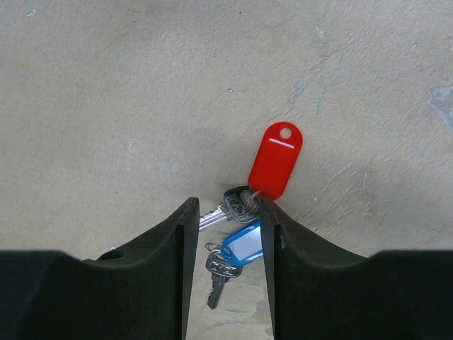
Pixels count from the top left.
[request] Robot, how far forward along the tool axis is the red tag from your fingertips in inches?
[reply] 1.1 inches.
[request] teleop check: sideways distance from claw to the red tag in inches?
[reply] Right: 1.1 inches.
[request] Say whether the blue-tagged key is less than 3 inches from the pincer tips. (yes/no)
[reply] Yes.
